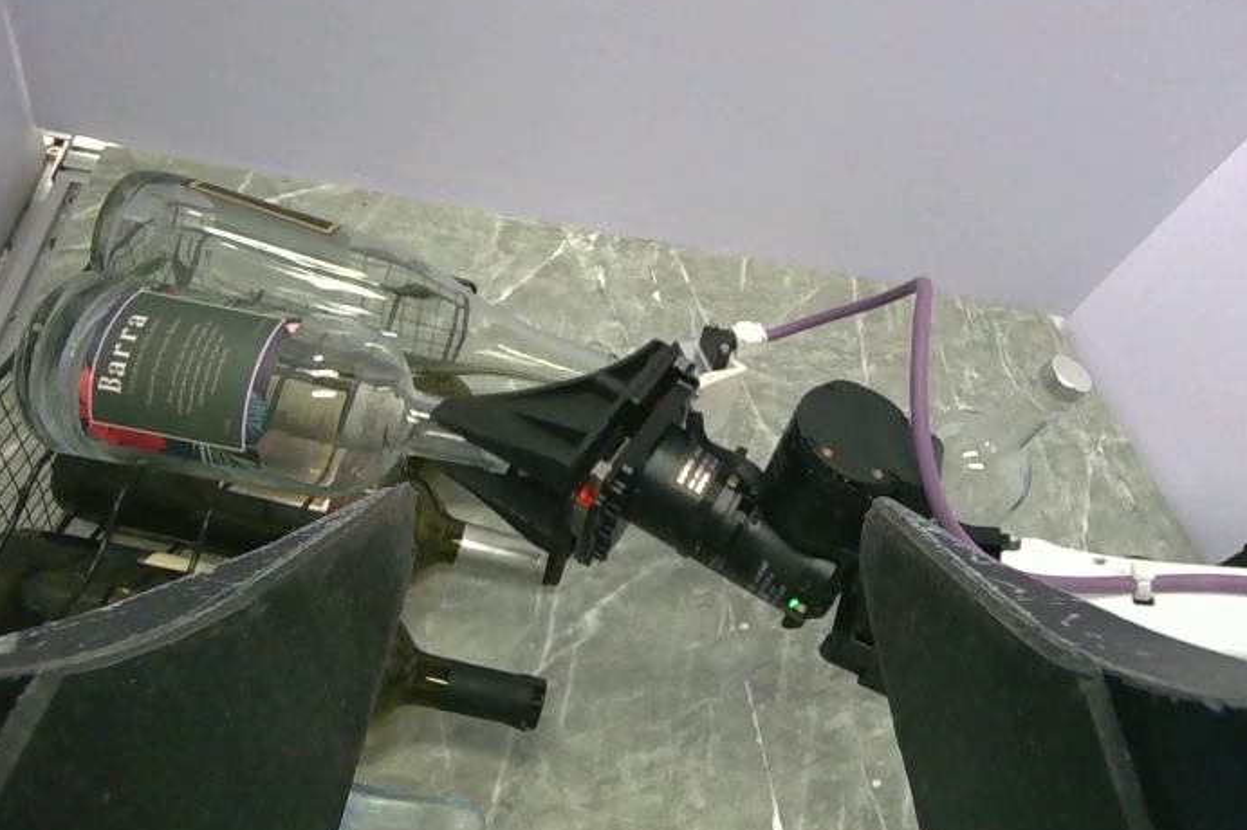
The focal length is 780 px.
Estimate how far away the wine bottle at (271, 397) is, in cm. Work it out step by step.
Real span ~ 19.8 cm
Edge pixels: (19, 352), (447, 430)
Span in pixels = sqrt((447 - 19)**2 + (430 - 352)**2) = 435 px
Distance from the camera = focal length * real span / span in pixels = 780 * 19.8 / 435 = 35.5 cm
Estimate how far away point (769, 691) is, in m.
0.57
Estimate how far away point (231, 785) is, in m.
0.09
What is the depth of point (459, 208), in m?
0.78
